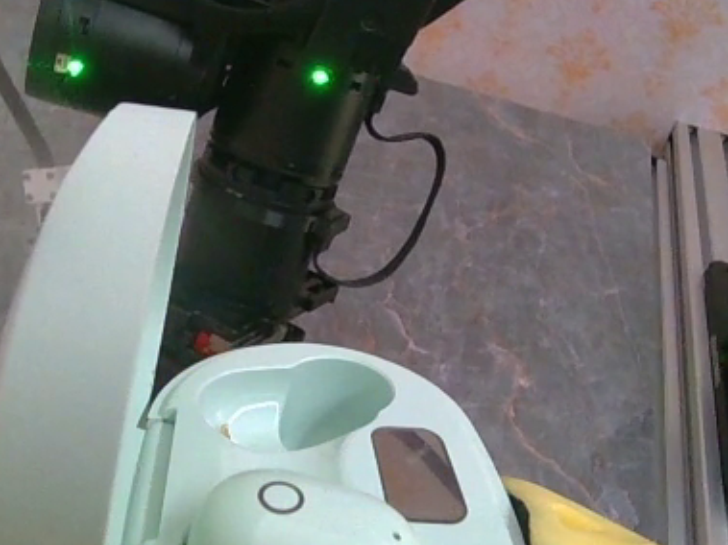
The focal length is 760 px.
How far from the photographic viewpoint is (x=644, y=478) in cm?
40.4

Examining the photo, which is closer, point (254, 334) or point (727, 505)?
point (254, 334)

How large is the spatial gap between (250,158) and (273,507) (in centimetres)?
22.7

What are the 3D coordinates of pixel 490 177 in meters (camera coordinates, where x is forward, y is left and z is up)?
(0.590, -0.097, 0.073)

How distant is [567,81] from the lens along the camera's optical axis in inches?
28.29

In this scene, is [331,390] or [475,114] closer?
[331,390]

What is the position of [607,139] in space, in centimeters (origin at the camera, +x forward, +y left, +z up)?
(67.1, -21.1, 11.6)

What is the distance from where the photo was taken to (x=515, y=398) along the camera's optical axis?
428mm

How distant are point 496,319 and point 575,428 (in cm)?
8.4

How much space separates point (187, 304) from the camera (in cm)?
28.3

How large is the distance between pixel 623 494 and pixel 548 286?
0.502 ft

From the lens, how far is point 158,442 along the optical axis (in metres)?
0.081

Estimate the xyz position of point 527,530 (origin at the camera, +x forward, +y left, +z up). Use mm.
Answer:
(79, -17, -27)

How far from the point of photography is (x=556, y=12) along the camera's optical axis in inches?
26.90

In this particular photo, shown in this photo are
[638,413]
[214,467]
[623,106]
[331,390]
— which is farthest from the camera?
[623,106]

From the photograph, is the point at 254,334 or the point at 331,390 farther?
the point at 254,334

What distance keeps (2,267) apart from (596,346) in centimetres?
35.8

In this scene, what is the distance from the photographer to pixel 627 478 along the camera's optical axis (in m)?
0.402

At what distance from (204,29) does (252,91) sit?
0.093 ft

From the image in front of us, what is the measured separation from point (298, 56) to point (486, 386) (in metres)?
0.237

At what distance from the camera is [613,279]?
1.719 feet

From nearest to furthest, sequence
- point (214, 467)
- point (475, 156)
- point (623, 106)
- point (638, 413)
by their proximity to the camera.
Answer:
point (214, 467)
point (638, 413)
point (475, 156)
point (623, 106)

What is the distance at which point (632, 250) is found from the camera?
0.553m
